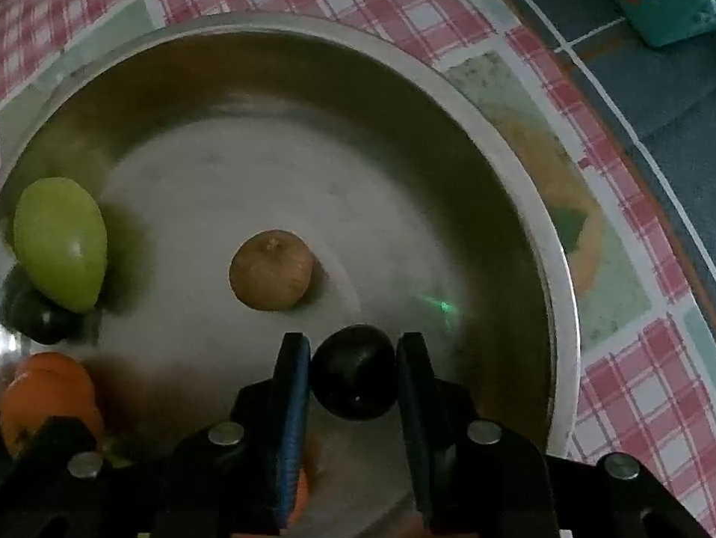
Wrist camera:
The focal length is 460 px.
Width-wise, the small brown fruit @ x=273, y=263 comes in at 1.0 in.
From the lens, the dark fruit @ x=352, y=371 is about 4.5 in away.
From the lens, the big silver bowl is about 6.7 in away.
